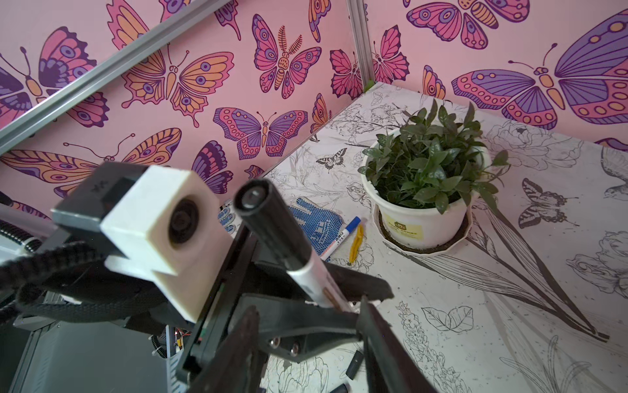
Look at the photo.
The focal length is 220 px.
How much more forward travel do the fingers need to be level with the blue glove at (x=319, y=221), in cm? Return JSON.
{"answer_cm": 35}

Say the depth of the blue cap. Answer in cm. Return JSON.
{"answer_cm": 45}

